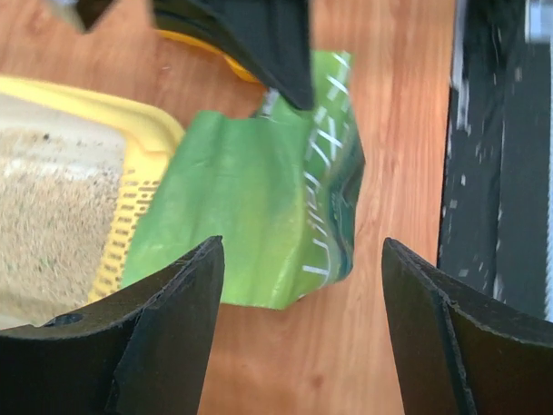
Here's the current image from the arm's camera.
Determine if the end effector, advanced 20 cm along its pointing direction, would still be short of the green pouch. No.
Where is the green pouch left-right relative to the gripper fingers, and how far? Should be 2.8 cm left.
